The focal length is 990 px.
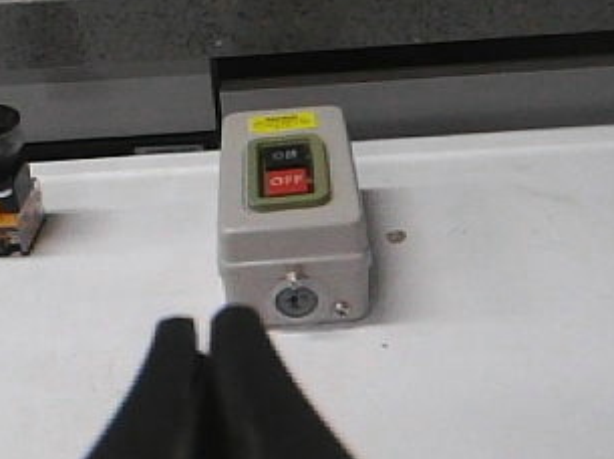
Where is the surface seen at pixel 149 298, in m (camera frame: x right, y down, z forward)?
(-0.068, 0.030, 0.428)

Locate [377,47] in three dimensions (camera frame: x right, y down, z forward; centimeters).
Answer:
(3.7, -9.4, 51.3)

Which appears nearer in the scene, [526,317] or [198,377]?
[198,377]

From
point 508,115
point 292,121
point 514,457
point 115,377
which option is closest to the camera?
point 514,457

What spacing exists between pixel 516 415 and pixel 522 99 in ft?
0.700

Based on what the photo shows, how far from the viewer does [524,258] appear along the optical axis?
43.7 cm

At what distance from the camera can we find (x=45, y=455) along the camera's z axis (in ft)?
1.166

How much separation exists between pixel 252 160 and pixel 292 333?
73 mm

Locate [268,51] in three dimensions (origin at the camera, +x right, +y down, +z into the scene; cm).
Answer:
(-1.9, -8.9, 49.1)

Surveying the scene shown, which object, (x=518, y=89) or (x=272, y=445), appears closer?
(x=272, y=445)

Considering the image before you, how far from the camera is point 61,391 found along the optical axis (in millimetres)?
382

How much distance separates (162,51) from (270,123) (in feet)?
0.283

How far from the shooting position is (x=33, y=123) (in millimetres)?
529

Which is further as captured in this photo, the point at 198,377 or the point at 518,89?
the point at 518,89

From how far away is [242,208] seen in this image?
1.282 feet

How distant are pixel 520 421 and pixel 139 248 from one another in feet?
0.613

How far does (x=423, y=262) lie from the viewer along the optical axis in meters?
0.439

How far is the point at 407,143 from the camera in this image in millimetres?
527

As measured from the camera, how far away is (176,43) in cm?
48.9

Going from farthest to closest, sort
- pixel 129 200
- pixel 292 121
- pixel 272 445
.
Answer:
1. pixel 129 200
2. pixel 292 121
3. pixel 272 445

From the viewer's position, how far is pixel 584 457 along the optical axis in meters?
0.346

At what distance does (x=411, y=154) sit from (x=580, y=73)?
0.094m

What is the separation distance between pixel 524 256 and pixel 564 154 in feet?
0.307
